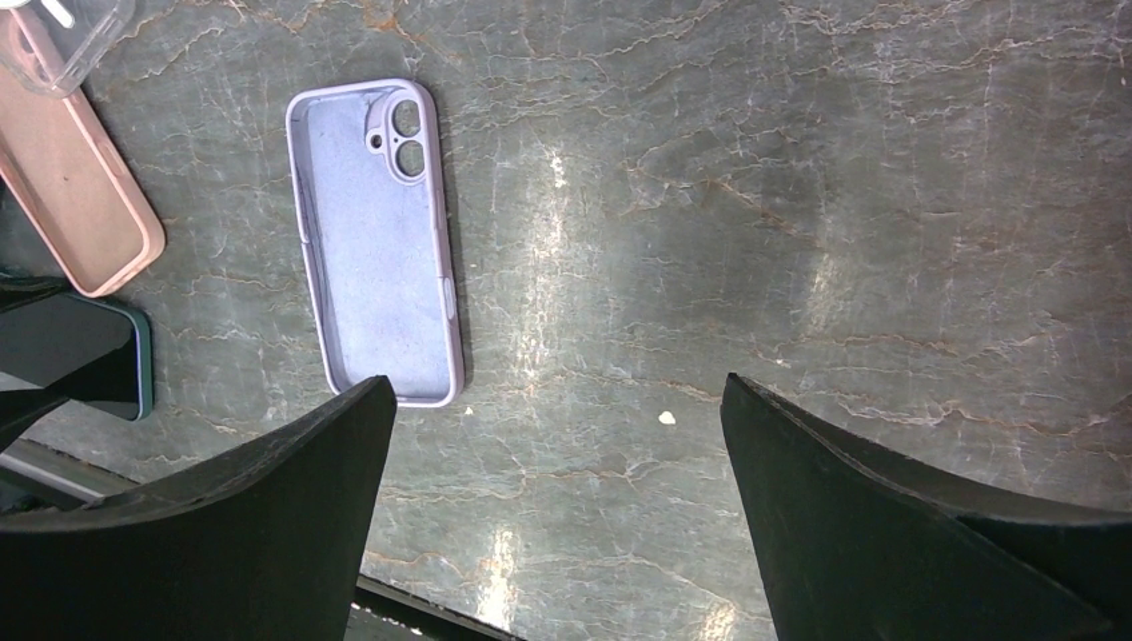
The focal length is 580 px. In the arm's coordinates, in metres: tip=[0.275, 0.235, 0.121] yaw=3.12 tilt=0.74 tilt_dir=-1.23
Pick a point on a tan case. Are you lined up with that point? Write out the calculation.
Tan case: at (64, 170)
Where the gripper would land if lowered vertically: (634, 312)
Gap right in the picture ≈ -0.333 m
Gap up in the picture ≈ 0.068 m
Picture right, in the arm's axes = (cos(yaw), sin(yaw)) = (cos(3.12), sin(3.12)) = (-1.000, 0.022)
Picture up, in the arm's axes = (-sin(yaw), cos(yaw)) = (-0.022, -1.000)
Move = gap right × picture right + gap up × picture up = -0.333 × (-1.000, 0.022) + 0.068 × (-0.022, -1.000) = (0.332, -0.075) m
Target = tip + move = (0.275, 0.235) + (0.332, -0.075) = (0.607, 0.160) m
Length of the move = √(0.332² + (-0.075)²) = 0.340 m
Lined up (within 0.02 m)? 0.340 ≥ 0.02, so no
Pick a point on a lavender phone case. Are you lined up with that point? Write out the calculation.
Lavender phone case: at (371, 207)
Where the gripper would land if lowered vertically: (634, 312)
Gap right in the picture ≈ -0.128 m
Gap up in the picture ≈ 0.045 m
Picture right, in the arm's axes = (cos(yaw), sin(yaw)) = (cos(3.12), sin(3.12)) = (-1.000, 0.022)
Picture up, in the arm's axes = (-sin(yaw), cos(yaw)) = (-0.022, -1.000)
Move = gap right × picture right + gap up × picture up = -0.128 × (-1.000, 0.022) + 0.045 × (-0.022, -1.000) = (0.127, -0.048) m
Target = tip + move = (0.275, 0.235) + (0.127, -0.048) = (0.402, 0.187) m
Length of the move = √(0.127² + (-0.048)²) = 0.136 m
Lined up (within 0.02 m)? 0.136 ≥ 0.02, so no
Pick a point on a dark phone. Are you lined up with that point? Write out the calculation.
Dark phone: at (72, 337)
Where the gripper would land if lowered vertically: (634, 312)
Gap right in the picture ≈ -0.346 m
Gap up in the picture ≈ -0.031 m
Picture right, in the arm's axes = (cos(yaw), sin(yaw)) = (cos(3.12), sin(3.12)) = (-1.000, 0.022)
Picture up, in the arm's axes = (-sin(yaw), cos(yaw)) = (-0.022, -1.000)
Move = gap right × picture right + gap up × picture up = -0.346 × (-1.000, 0.022) + (-0.031) × (-0.022, -1.000) = (0.347, 0.023) m
Target = tip + move = (0.275, 0.235) + (0.347, 0.023) = (0.622, 0.258) m
Length of the move = √(0.347² + 0.023²) = 0.348 m
Lined up (within 0.02 m)? 0.348 ≥ 0.02, so no
